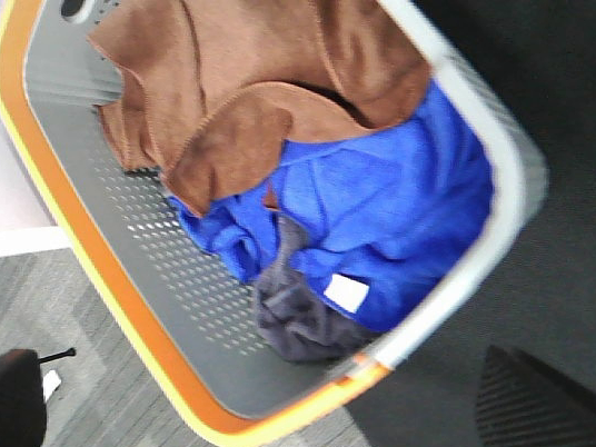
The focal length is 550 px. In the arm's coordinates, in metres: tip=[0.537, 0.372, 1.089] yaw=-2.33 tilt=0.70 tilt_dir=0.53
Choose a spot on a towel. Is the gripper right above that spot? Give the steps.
Towel: pixel (242, 90)
Spot straight below the gripper: (480, 267)
Gap right in the image ≈ -0.190 m
Gap up in the image ≈ 0.088 m
Image right, in the arm's axes = (cos(yaw), sin(yaw)) = (cos(-2.33), sin(-2.33)) = (-0.688, -0.725)
Image up, in the arm's axes = (-sin(yaw), cos(yaw)) = (0.725, -0.688)
Move = gap right * image right + gap up * image up = -0.190 * (-0.688, -0.725) + 0.088 * (0.725, -0.688) = (0.195, 0.077) m
Goal = tip + move = (0.537, 0.372) + (0.195, 0.077) = (0.732, 0.449) m
Length of the move = sqrt(0.195^2 + 0.077^2) = 0.210 m
Lined up (within 0.02 m)? 0.210 >= 0.02, so no
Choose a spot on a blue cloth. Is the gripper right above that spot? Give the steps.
Blue cloth: pixel (397, 212)
Spot straight below the gripper: (480, 267)
Gap right in the image ≈ -0.085 m
Gap up in the image ≈ 0.007 m
Image right, in the arm's axes = (cos(yaw), sin(yaw)) = (cos(-2.33), sin(-2.33)) = (-0.688, -0.725)
Image up, in the arm's axes = (-sin(yaw), cos(yaw)) = (0.725, -0.688)
Move = gap right * image right + gap up * image up = -0.085 * (-0.688, -0.725) + 0.007 * (0.725, -0.688) = (0.064, 0.057) m
Goal = tip + move = (0.537, 0.372) + (0.064, 0.057) = (0.601, 0.429) m
Length of the move = sqrt(0.064^2 + 0.057^2) = 0.086 m
Lined up (within 0.02 m)? 0.086 >= 0.02, so no
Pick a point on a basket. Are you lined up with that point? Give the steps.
Basket: pixel (176, 323)
Spot straight below the gripper: (480, 267)
Gap right in the image ≈ -0.210 m
Gap up in the image ≈ -0.077 m
Image right, in the arm's axes = (cos(yaw), sin(yaw)) = (cos(-2.33), sin(-2.33)) = (-0.688, -0.725)
Image up, in the arm's axes = (-sin(yaw), cos(yaw)) = (0.725, -0.688)
Move = gap right * image right + gap up * image up = -0.210 * (-0.688, -0.725) + (-0.077) * (0.725, -0.688) = (0.089, 0.205) m
Goal = tip + move = (0.537, 0.372) + (0.089, 0.205) = (0.626, 0.577) m
Length of the move = sqrt(0.089^2 + 0.205^2) = 0.223 m
Lined up (within 0.02 m)? 0.223 >= 0.02, so no
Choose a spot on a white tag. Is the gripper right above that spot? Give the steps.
White tag: pixel (347, 291)
Spot straight below the gripper: (480, 267)
Gap right in the image ≈ -0.120 m
Gap up in the image ≈ -0.055 m
Image right, in the arm's axes = (cos(yaw), sin(yaw)) = (cos(-2.33), sin(-2.33)) = (-0.688, -0.725)
Image up, in the arm's axes = (-sin(yaw), cos(yaw)) = (0.725, -0.688)
Move = gap right * image right + gap up * image up = -0.120 * (-0.688, -0.725) + (-0.055) * (0.725, -0.688) = (0.043, 0.125) m
Goal = tip + move = (0.537, 0.372) + (0.043, 0.125) = (0.580, 0.497) m
Length of the move = sqrt(0.043^2 + 0.125^2) = 0.132 m
Lined up (within 0.02 m)? 0.132 >= 0.02, so no
